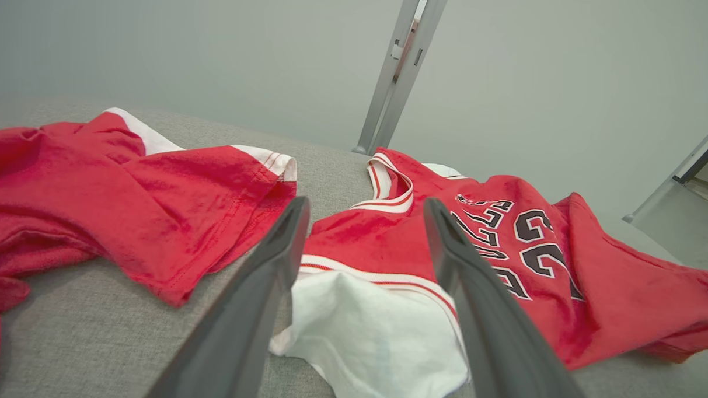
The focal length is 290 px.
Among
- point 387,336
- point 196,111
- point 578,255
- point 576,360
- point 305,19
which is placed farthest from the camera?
point 196,111

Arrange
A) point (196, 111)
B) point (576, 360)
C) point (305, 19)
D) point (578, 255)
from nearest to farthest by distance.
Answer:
point (576, 360), point (578, 255), point (305, 19), point (196, 111)

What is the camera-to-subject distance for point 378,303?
6.01 inches

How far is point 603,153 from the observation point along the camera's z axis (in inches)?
31.44

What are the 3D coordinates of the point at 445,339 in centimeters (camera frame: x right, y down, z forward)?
(5.3, 8.2, 16.5)

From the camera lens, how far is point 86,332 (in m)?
0.148

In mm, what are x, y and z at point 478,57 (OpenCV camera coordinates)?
(278, -317, 618)

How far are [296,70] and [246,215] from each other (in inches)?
19.15

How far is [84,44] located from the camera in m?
0.548

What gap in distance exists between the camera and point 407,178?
0.326 metres

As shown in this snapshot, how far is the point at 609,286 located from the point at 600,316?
0.054m

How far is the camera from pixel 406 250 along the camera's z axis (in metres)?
0.225

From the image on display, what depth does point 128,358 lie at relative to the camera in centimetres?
14.6

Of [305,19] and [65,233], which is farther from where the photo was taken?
[305,19]

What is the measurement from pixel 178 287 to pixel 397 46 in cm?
61.4

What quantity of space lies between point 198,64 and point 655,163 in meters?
1.310

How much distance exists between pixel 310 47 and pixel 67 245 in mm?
558

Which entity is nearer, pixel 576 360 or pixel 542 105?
pixel 576 360

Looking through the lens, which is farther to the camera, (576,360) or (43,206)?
(576,360)

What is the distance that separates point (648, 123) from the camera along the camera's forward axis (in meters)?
0.747

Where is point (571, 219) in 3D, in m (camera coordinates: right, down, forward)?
(0.279, 0.027, 0.356)

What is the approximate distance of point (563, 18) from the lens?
579 millimetres
